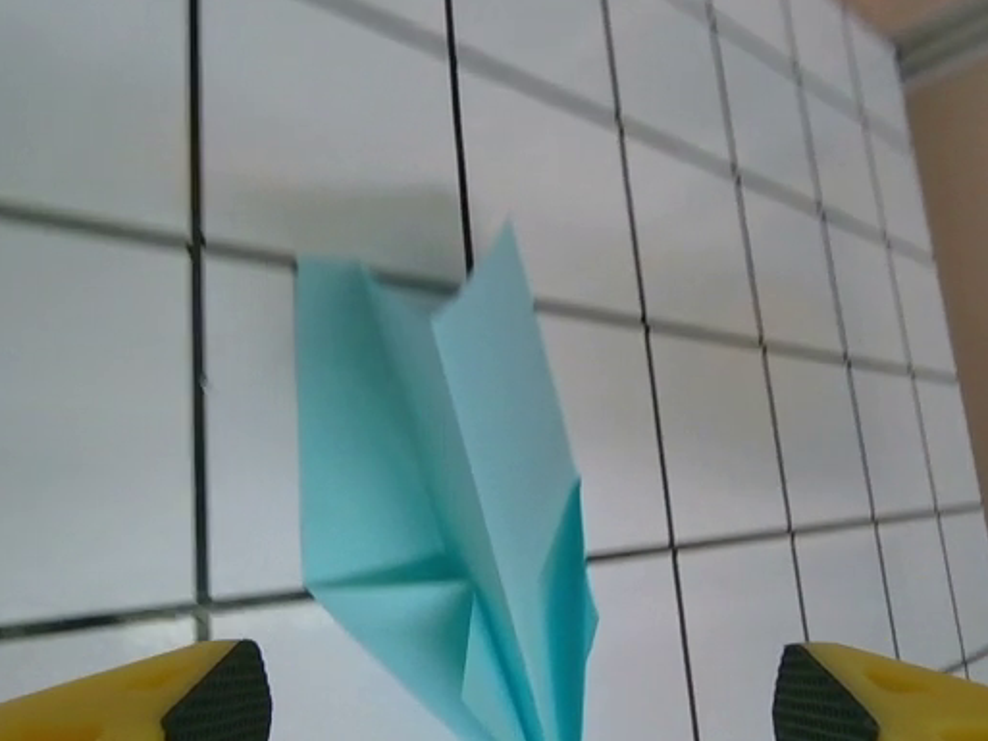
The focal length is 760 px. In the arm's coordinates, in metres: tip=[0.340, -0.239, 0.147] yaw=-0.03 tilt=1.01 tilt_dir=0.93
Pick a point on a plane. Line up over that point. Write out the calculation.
Plane: at (447, 549)
Going straight down, the gripper lands at: (158, 657)
Error right in the image ≈ 0.086 m
Error up in the image ≈ 0.033 m
Image right, in the arm's axes = (cos(yaw), sin(yaw)) = (cos(-0.03), sin(-0.03)) = (1.000, -0.030)
Image up, in the arm's axes = (-sin(yaw), cos(yaw)) = (0.030, 1.000)
Move = error right × image right + error up × image up = 0.086 × (1.000, -0.030) + 0.033 × (0.030, 1.000) = (0.087, 0.030) m
Goal = tip + move = (0.340, -0.239) + (0.087, 0.030) = (0.427, -0.209) m
Distance to move = √(0.087² + 0.030²) = 0.092 m
Lined up already (within 0.02 m)? 0.092 ≥ 0.02, so no
